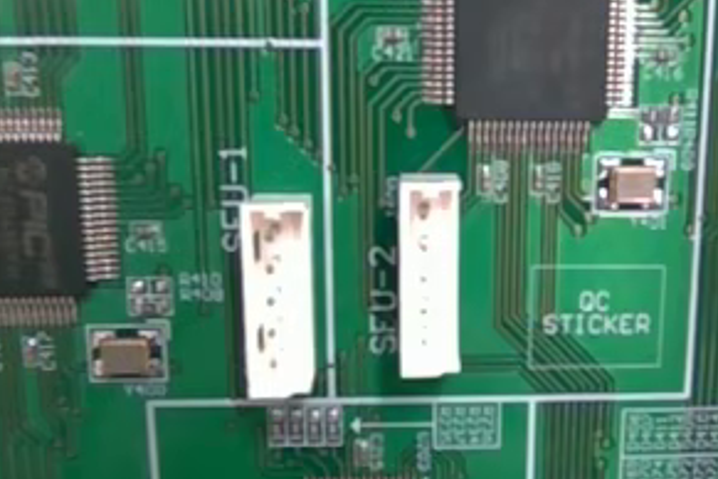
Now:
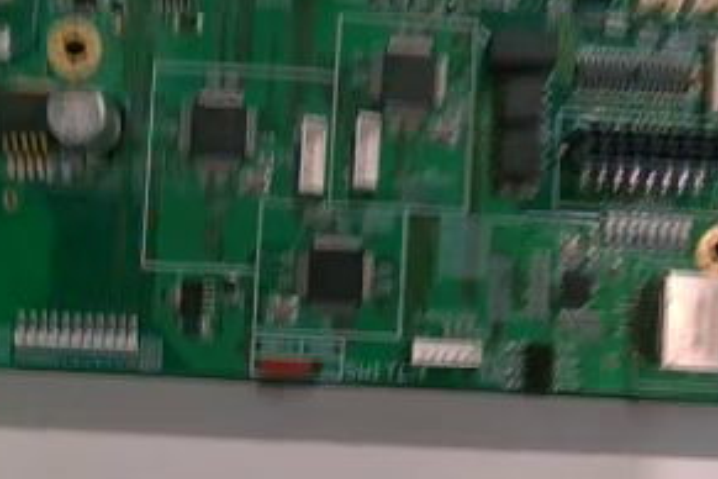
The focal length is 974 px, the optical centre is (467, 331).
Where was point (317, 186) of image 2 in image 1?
[295, 361]
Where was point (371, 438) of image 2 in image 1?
out of view
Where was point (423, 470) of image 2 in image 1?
hidden
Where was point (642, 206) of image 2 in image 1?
out of view
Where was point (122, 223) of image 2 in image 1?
out of view
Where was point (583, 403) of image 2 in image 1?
out of view
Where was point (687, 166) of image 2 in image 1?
out of view
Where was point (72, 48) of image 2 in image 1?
out of view
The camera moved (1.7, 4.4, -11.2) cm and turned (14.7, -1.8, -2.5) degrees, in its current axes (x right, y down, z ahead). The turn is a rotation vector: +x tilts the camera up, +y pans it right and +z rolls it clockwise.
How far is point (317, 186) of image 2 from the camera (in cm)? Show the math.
Match in image 1: (295, 361)
Lens distortion: small
With the camera's turn undone = (295, 361) rotated by (-14.7, 1.8, 2.5) degrees = (313, 611)
Disparity in y = 611 - 186 = 425 px
Pixels from centre = 611 - 331 = 280 px
Depth = (focal length * move down - pixels from centre * move ahead) / disparity = (974 * 4.4 - 280 * (-11.2)) / 425 = (4285.6 - (-3136)) / 425 = 7421.6 / 425 = 17.5 cm
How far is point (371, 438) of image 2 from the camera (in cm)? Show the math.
Match in image 1: out of view, so can't triangulate
Depth: about 17.6 cm
